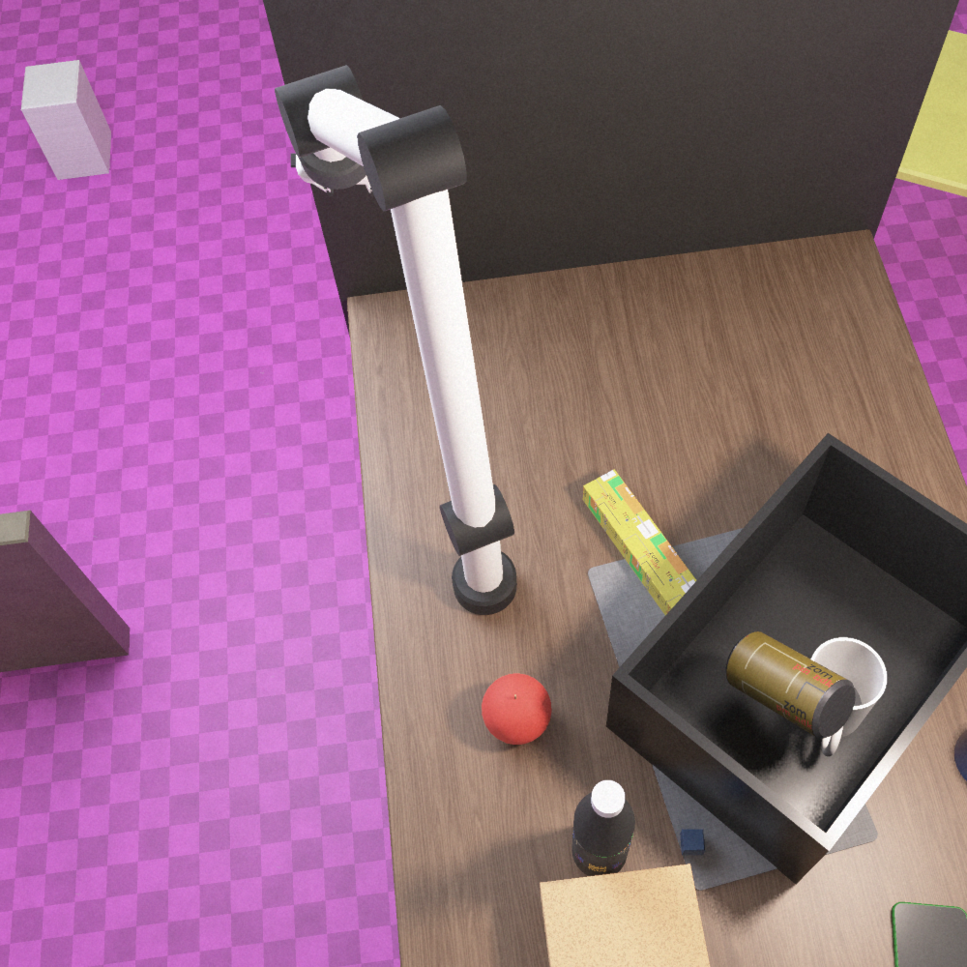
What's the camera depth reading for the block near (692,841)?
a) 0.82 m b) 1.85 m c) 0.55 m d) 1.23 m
d
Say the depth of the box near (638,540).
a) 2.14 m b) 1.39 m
b
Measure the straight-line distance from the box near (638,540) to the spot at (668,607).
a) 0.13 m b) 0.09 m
b
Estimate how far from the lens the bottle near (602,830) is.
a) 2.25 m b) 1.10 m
b
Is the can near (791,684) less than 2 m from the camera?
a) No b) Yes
b
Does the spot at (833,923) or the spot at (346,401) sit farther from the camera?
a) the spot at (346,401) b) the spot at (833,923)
a
